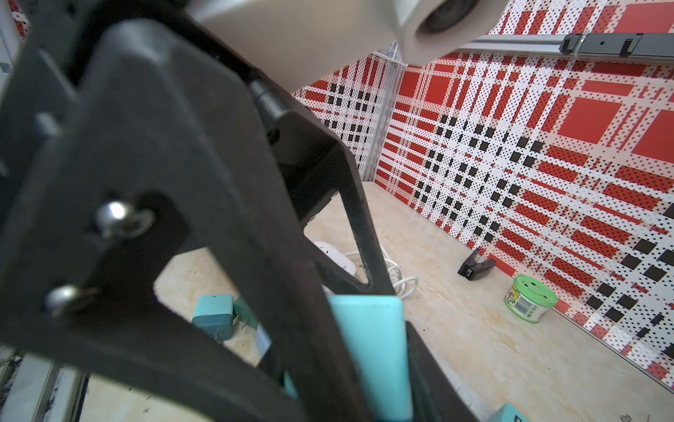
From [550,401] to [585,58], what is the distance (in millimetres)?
560

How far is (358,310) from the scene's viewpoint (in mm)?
79

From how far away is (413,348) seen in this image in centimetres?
7.5

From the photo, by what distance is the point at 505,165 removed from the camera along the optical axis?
596 mm

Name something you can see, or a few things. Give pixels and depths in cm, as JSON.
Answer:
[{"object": "loose teal adapter", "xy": [213, 315], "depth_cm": 27.1}]

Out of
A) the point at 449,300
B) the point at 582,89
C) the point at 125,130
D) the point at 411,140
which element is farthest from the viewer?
the point at 411,140

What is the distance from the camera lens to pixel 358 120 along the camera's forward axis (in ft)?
2.762

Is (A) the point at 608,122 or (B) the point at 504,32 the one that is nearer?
(A) the point at 608,122

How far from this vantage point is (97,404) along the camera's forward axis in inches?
8.14

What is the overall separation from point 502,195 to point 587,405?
0.411 m

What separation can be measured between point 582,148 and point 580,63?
15.7cm

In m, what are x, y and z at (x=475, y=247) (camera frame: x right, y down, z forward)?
(0.382, 0.111, 0.672)

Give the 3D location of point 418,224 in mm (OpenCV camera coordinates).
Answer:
(224, 51, 681)

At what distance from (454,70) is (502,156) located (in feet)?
0.879

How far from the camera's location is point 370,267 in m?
0.115

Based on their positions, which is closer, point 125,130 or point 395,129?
point 125,130

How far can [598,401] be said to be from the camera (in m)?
0.326

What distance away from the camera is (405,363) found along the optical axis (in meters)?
0.072
